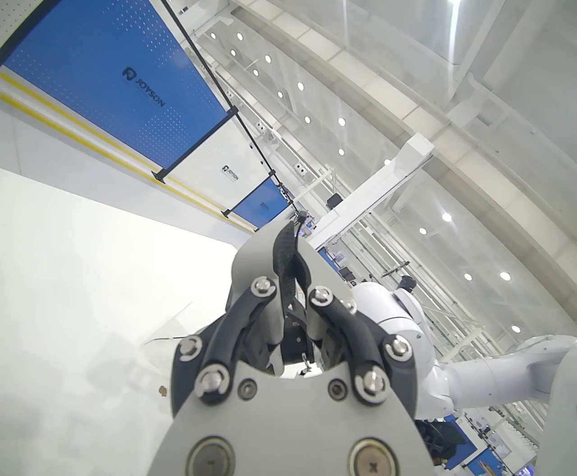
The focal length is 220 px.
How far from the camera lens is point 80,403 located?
0.18 m

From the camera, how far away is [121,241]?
38.0 centimetres

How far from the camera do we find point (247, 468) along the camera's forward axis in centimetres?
4.5

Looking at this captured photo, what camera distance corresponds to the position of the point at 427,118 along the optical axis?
3.66 metres

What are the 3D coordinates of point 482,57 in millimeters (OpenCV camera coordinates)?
(2400, -2301, 2428)

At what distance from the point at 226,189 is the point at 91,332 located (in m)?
3.38

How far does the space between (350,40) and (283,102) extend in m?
2.51

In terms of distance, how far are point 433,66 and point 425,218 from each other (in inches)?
125.67

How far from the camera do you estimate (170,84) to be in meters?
1.59

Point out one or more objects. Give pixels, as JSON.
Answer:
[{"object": "black zip tie", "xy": [301, 220]}]

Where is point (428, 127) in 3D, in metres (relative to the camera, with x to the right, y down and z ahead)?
(2.350, -1.928, 3.644)

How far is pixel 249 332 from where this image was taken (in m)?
0.08

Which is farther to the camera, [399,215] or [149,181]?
[399,215]

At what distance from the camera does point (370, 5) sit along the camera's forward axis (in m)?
3.12

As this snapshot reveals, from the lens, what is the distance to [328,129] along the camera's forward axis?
18.270 feet

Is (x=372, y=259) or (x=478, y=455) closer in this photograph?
(x=478, y=455)

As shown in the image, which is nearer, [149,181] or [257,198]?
[149,181]

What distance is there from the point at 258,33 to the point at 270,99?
149.4 centimetres
